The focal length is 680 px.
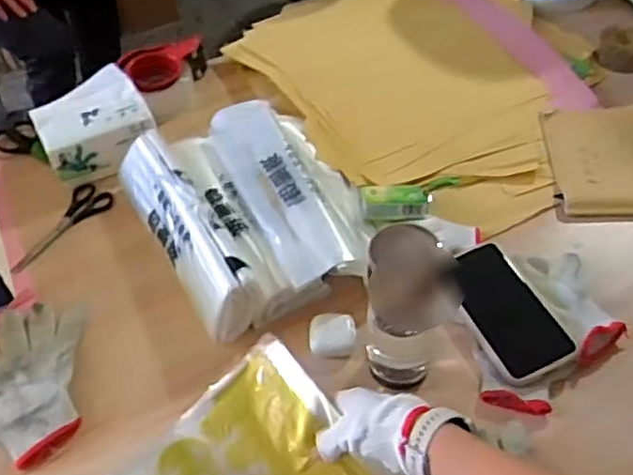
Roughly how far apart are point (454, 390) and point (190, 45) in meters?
0.64

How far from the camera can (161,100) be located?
1.01 m

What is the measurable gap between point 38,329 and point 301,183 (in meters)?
0.34

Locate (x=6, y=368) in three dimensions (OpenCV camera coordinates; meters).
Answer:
(-0.327, 0.138, 0.714)

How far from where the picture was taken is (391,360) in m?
0.65

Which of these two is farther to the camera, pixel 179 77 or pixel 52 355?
pixel 179 77

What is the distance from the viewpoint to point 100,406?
69.4cm

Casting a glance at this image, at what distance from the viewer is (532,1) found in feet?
3.58

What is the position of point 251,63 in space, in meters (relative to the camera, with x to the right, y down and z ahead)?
(-0.098, -0.261, 1.014)

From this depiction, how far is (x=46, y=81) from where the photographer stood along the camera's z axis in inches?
64.56

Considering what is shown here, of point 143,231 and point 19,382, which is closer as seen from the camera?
point 19,382

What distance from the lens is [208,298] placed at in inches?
27.83

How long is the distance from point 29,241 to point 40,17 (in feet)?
3.32

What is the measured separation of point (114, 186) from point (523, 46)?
65.4 cm

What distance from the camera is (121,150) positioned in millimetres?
886

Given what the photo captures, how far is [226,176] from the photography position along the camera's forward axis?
83.7 cm

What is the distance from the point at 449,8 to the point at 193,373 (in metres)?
0.68

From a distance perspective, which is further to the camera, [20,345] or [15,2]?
[15,2]

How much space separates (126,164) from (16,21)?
92.8 cm

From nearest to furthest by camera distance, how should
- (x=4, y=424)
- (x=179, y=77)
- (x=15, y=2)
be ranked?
1. (x=4, y=424)
2. (x=179, y=77)
3. (x=15, y=2)

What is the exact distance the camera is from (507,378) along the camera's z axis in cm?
67.4

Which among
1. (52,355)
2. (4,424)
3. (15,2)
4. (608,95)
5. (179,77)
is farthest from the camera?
(15,2)

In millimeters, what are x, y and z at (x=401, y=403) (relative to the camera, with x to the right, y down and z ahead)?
(70, 136, 552)
